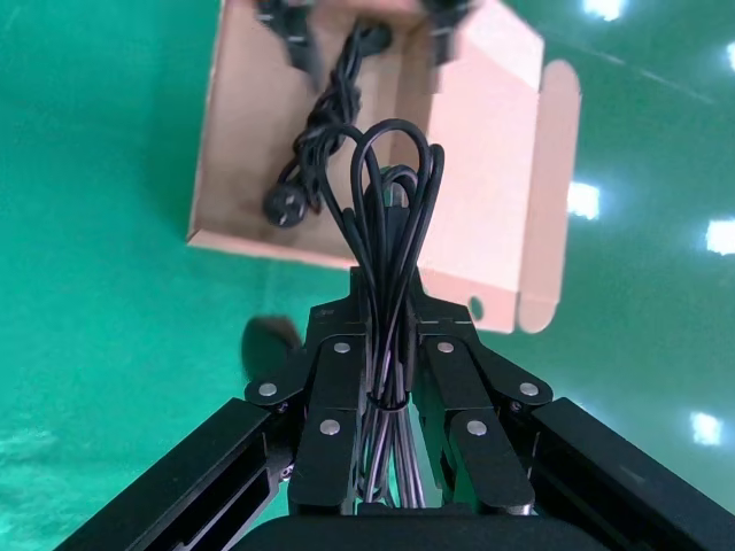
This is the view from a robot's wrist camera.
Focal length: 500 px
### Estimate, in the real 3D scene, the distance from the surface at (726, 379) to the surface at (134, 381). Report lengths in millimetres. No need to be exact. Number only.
720

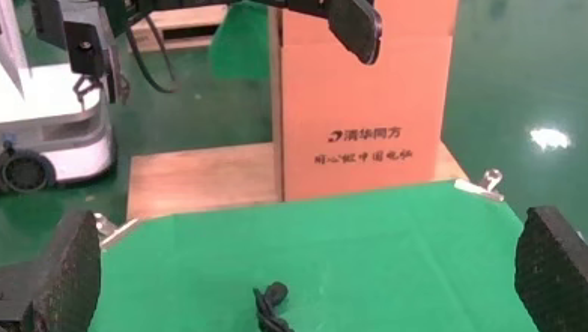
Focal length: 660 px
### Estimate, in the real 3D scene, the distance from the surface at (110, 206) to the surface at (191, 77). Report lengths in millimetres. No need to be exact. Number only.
896

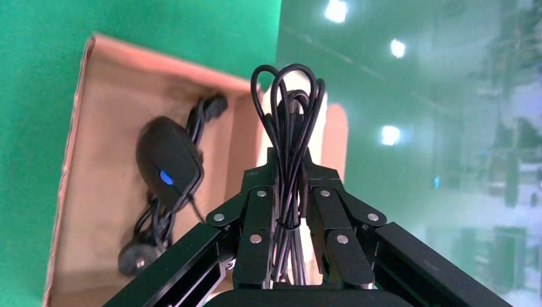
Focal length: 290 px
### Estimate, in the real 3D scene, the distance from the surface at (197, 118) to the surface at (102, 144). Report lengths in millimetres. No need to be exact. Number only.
92

